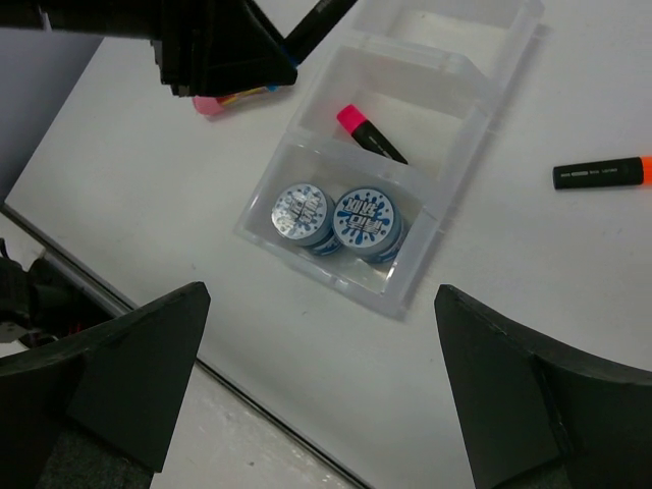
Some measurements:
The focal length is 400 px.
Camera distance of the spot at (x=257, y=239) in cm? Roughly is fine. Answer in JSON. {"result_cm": 40}
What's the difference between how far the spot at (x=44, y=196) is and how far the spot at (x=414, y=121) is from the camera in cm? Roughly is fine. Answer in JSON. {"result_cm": 16}
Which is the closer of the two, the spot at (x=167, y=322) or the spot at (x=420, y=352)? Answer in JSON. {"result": "spot at (x=167, y=322)"}
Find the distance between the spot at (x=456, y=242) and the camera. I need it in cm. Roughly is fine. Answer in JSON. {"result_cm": 42}
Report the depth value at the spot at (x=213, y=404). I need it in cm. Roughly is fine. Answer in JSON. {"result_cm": 46}
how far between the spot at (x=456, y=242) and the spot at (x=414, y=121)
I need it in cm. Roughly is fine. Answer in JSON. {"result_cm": 15}
